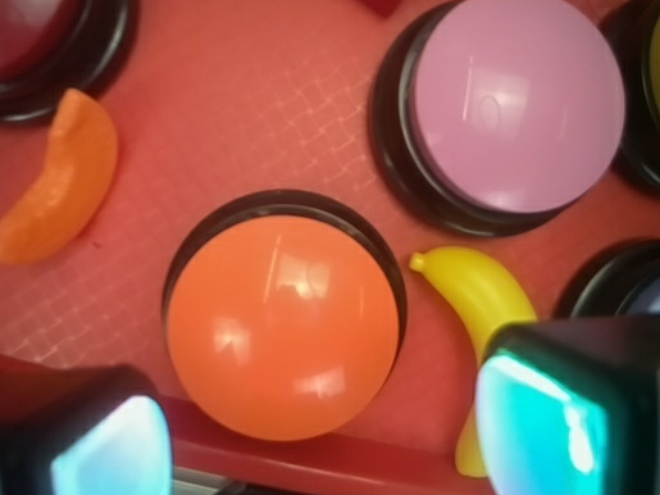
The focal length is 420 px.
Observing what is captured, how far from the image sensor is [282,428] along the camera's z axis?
0.425 ft

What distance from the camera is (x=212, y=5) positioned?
0.489ft

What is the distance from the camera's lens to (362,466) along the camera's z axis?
15.7 centimetres

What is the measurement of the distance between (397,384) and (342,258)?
0.223 feet

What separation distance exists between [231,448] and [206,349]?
0.160 ft

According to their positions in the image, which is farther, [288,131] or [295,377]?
[288,131]

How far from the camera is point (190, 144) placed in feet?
0.500

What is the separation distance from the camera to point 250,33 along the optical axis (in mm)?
151

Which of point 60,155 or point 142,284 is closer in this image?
point 60,155

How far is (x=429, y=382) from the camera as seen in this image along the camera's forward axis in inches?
6.55

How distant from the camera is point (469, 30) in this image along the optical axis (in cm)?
12.4

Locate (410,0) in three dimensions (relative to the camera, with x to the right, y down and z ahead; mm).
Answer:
(30, -92, 153)

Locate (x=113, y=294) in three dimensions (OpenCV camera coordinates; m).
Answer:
(-0.081, 0.018, 0.155)

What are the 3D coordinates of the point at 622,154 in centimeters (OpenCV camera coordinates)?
(11.4, -3.6, 15.8)

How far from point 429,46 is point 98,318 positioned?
149 millimetres

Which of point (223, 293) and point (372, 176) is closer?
point (223, 293)

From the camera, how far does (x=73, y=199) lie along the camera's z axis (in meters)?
0.138

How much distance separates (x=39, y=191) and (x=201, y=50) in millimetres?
74

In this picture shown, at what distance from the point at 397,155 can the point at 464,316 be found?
6.2 centimetres

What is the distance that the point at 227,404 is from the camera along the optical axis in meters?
0.128

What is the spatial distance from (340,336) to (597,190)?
122mm
